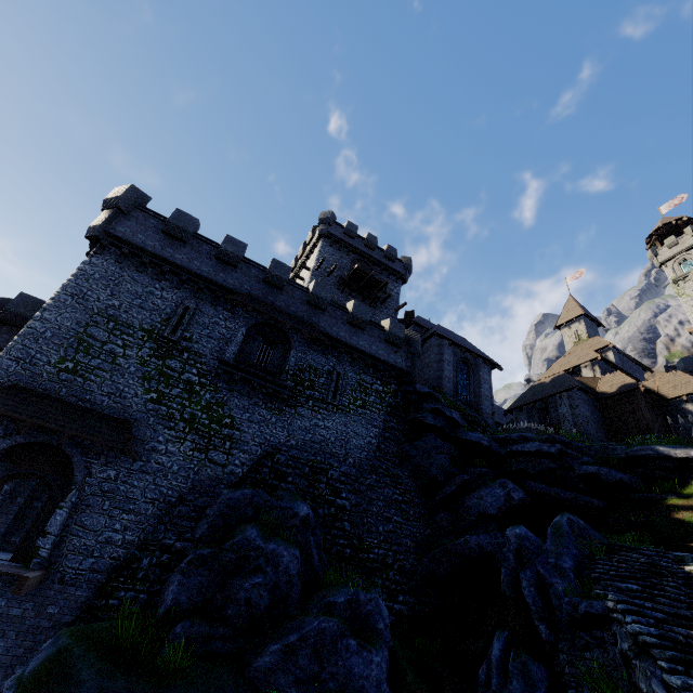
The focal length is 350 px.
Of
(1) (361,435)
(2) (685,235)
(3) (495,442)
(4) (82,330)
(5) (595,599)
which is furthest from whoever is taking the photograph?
(2) (685,235)

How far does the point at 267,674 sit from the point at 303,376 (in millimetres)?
12904

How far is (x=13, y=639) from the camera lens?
10.9m

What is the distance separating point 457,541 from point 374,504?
4417mm

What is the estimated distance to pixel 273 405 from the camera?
18.5 meters

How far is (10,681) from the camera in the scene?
27.5ft

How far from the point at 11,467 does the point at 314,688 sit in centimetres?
1333

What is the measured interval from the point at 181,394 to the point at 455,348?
20403 mm

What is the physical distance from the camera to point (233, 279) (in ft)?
66.6

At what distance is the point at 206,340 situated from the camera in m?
18.3

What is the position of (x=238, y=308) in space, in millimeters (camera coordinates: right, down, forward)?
(-6258, -2233, 20125)

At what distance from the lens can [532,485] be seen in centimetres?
1947

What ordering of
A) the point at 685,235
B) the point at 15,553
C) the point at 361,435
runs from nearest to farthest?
the point at 15,553 < the point at 361,435 < the point at 685,235

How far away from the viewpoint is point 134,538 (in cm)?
1341

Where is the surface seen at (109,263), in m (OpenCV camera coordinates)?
(-12.05, -4.22, 17.64)

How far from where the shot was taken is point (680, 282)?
5150 cm

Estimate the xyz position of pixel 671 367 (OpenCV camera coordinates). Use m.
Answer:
(75.07, 4.87, 79.94)

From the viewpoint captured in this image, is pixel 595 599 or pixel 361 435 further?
pixel 361 435

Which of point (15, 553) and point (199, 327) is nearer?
point (15, 553)

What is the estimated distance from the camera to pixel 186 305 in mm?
18500

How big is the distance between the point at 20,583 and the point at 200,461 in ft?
22.1

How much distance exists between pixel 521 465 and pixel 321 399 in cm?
1234

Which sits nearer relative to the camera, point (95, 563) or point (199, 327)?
point (95, 563)
